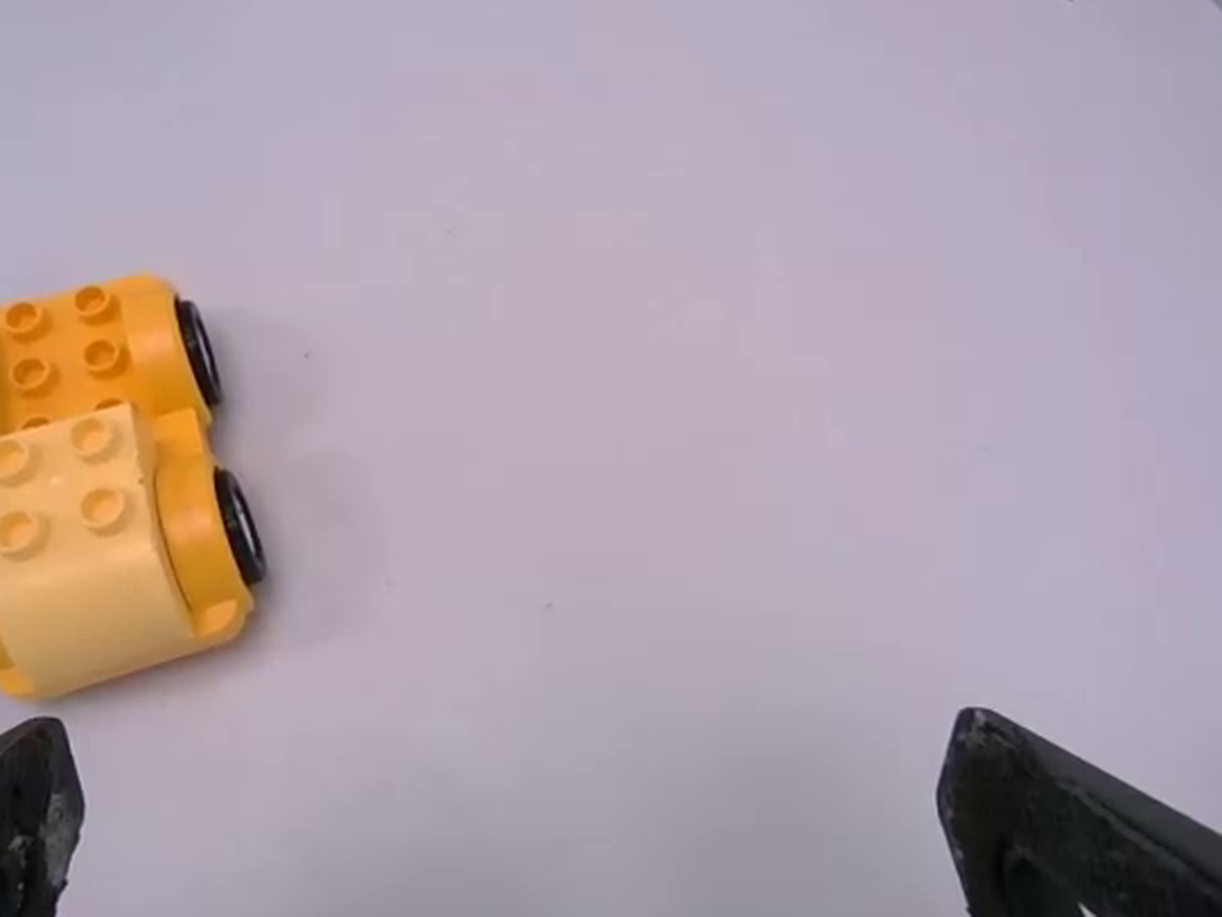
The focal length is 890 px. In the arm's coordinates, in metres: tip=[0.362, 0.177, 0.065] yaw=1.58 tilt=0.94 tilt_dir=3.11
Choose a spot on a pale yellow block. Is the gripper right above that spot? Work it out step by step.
Pale yellow block: pixel (89, 608)
Going straight down, the gripper lands at: (485, 832)
Offset right in the image ≈ -0.077 m
Offset up in the image ≈ 0.037 m
Image right, in the arm's axes = (cos(yaw), sin(yaw)) = (cos(1.58), sin(1.58)) = (-0.009, 1.000)
Image up, in the arm's axes = (-sin(yaw), cos(yaw)) = (-1.000, -0.009)
Move = offset right · image right + offset up · image up = -0.077 · (-0.009, 1.000) + 0.037 · (-1.000, -0.009) = (-0.036, -0.077) m
Goal = tip + move = (0.362, 0.177) + (-0.036, -0.077) = (0.326, 0.100) m
Length of the move = √((-0.036)² + (-0.077)²) = 0.085 m
Lined up (within 0.02 m)? 0.085 ≥ 0.02, so no
